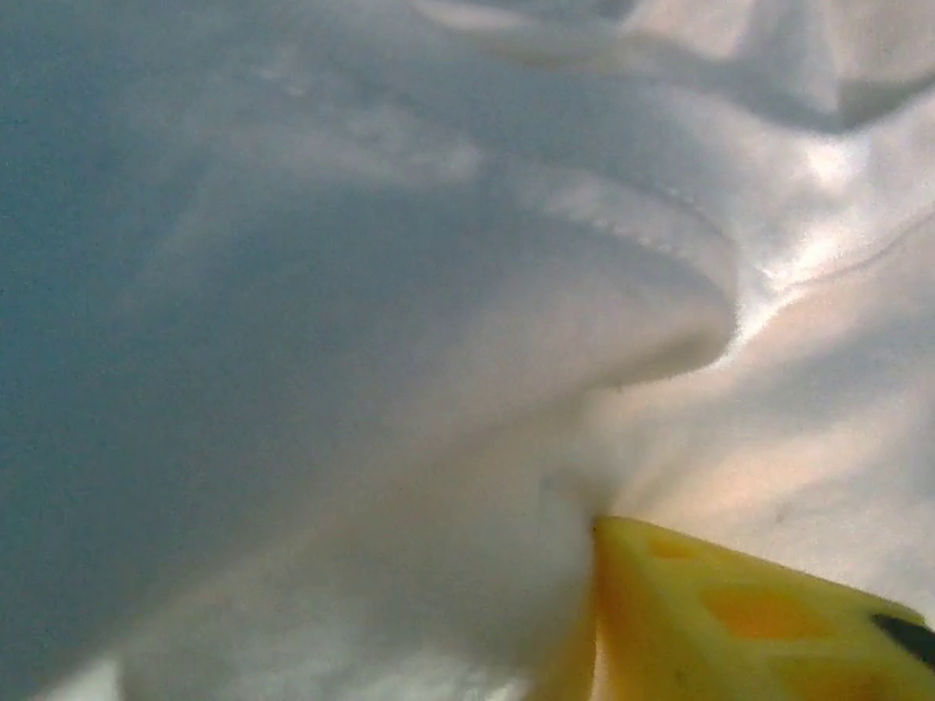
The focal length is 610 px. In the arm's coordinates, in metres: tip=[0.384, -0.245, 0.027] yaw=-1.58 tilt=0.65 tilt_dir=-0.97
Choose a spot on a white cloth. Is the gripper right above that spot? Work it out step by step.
White cloth: at (350, 262)
Spot straight below the gripper: (441, 548)
Gap right in the picture: about -0.016 m
Gap up in the picture: about 0.044 m
Picture right, in the arm's axes = (cos(yaw), sin(yaw)) = (cos(-1.58), sin(-1.58)) = (-0.009, -1.000)
Picture up, in the arm's axes = (-sin(yaw), cos(yaw)) = (1.000, -0.009)
Move = gap right * picture right + gap up * picture up = -0.016 * (-0.009, -1.000) + 0.044 * (1.000, -0.009) = (0.044, 0.016) m
New position = tip + move = (0.384, -0.245) + (0.044, 0.016) = (0.428, -0.229) m
Distance to move = sqrt(0.044^2 + 0.016^2) = 0.047 m
Lined up (within 0.02 m)? 0.047 >= 0.02, so no
